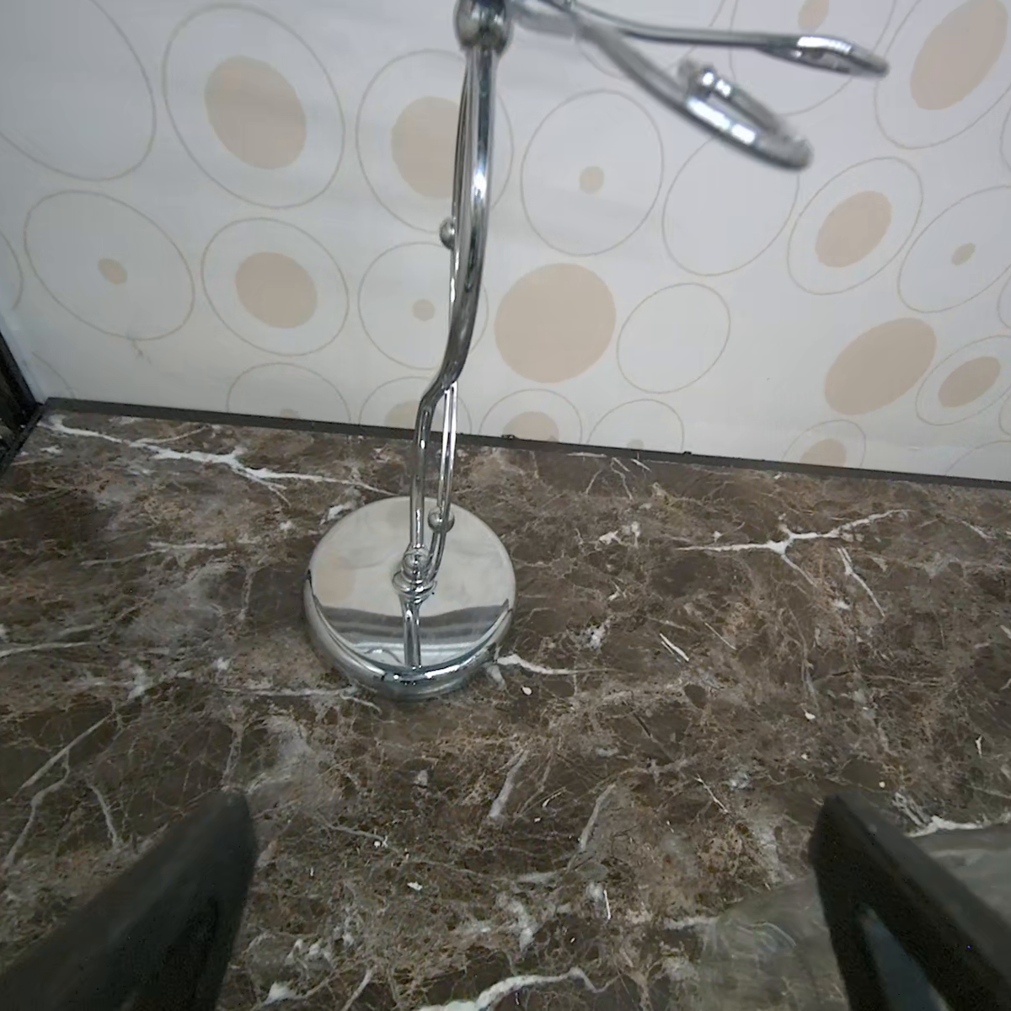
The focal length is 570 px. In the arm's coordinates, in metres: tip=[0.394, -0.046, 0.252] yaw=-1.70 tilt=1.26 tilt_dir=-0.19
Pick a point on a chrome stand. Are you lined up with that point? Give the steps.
Chrome stand: pixel (405, 591)
Where the gripper would land if it went straight down: (426, 1000)
Offset right in the picture ≈ -0.041 m
Offset up in the picture ≈ 0.192 m
Picture right, in the arm's axes = (cos(yaw), sin(yaw)) = (cos(-1.70), sin(-1.70)) = (-0.129, -0.992)
Picture up, in the arm's axes = (-sin(yaw), cos(yaw)) = (0.992, -0.129)
Move = offset right × picture right + offset up × picture up = -0.041 × (-0.129, -0.992) + 0.192 × (0.992, -0.129) = (0.196, 0.016) m
Target = tip + move = (0.394, -0.046) + (0.196, 0.016) = (0.590, -0.030) m
Distance to move = √(0.196² + 0.016²) = 0.197 m
Lined up (within 0.02 m)? 0.197 ≥ 0.02, so no
